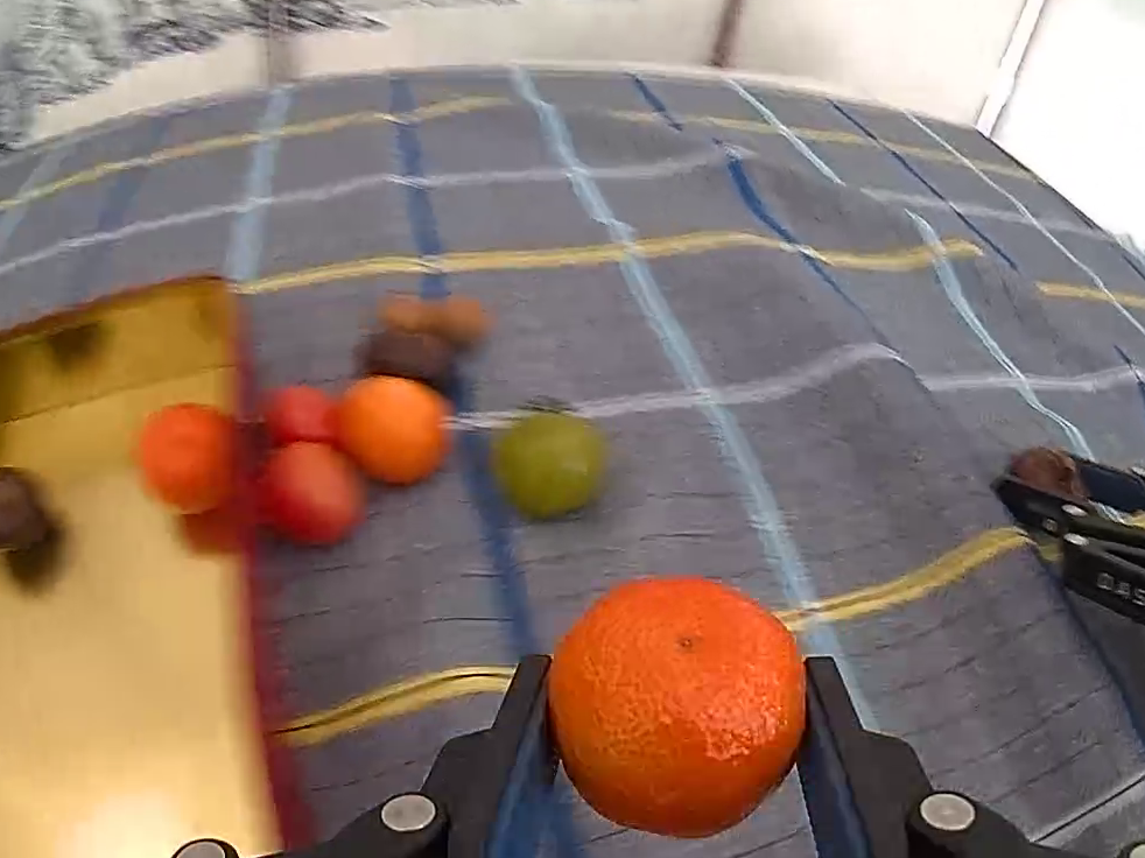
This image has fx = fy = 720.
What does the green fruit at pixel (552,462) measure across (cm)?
4.0cm

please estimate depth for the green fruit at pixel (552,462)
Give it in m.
0.236m

